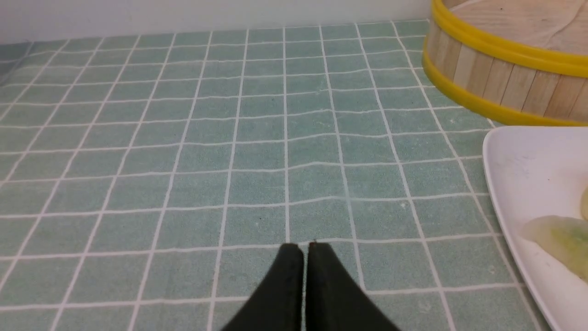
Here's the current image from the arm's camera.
Is the basket wall at (496, 78) more remote from the camera than pixel (9, 251)? (yes/no)
yes

Is pixel (337, 39) more remote from the camera than pixel (381, 223)? (yes/no)
yes

Is pixel (169, 204) more remote from the camera than pixel (316, 91)? (yes/no)
no

Is pixel (281, 224) more remote from the camera than pixel (83, 314)? (yes/no)
yes

The basket wall at (496, 78) to pixel (281, 224), how far?
228 millimetres

